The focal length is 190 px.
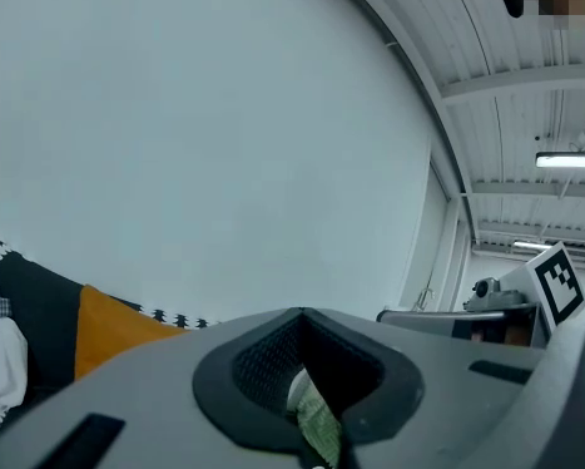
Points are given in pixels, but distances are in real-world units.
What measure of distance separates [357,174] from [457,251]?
343.1 cm

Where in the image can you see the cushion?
(114, 327)

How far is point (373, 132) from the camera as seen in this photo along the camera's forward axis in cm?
94.5

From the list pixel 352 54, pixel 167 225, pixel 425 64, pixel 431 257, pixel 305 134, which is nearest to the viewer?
pixel 167 225

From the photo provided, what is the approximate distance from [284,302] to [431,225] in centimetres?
233.5

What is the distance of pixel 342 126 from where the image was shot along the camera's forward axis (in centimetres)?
80.6

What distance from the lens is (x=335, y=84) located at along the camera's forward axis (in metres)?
0.75

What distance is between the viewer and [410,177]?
49.11 inches

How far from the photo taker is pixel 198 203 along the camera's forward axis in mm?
523

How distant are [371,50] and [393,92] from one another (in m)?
0.34

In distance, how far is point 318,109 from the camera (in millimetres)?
717

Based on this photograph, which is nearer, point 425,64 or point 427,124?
point 425,64

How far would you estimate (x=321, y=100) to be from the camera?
719 millimetres

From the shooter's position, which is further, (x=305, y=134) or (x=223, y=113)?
(x=305, y=134)

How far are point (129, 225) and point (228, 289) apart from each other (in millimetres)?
353

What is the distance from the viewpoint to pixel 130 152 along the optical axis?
0.40 meters

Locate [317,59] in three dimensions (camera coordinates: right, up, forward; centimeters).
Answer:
(11.4, 82.6, 67.7)

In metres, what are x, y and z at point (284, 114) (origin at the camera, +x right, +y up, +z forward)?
(-0.031, 0.454, 0.635)
